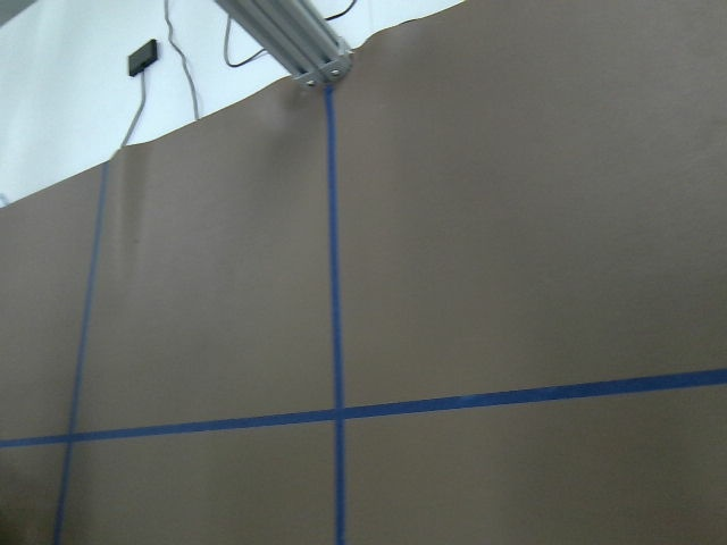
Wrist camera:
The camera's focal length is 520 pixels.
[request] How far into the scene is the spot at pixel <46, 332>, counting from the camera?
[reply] Depth: 755 millimetres.
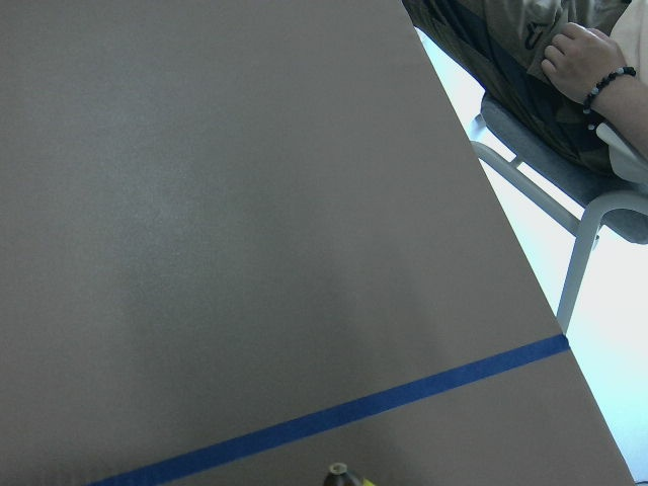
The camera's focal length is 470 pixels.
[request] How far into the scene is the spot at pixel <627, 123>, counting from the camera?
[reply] Depth: 663 millimetres.
